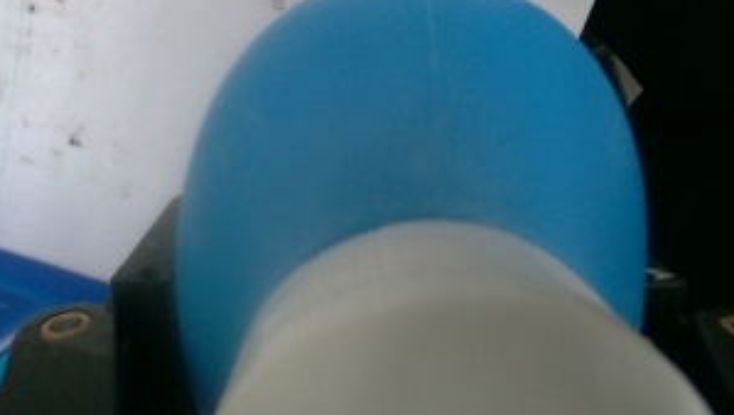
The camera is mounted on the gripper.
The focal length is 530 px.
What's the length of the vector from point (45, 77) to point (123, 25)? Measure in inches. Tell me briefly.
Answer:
Between point (45, 77) and point (123, 25), the distance is 2.2 in.
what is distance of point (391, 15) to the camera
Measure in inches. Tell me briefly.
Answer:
The estimated depth of point (391, 15) from the camera is 3.3 in.
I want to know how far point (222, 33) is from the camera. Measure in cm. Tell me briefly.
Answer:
Point (222, 33) lies at roughly 28.7 cm from the camera.
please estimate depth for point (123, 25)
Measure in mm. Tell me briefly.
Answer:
The z-distance from the camera to point (123, 25) is 283 mm.
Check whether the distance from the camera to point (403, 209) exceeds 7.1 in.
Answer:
no
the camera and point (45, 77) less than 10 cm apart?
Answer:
no
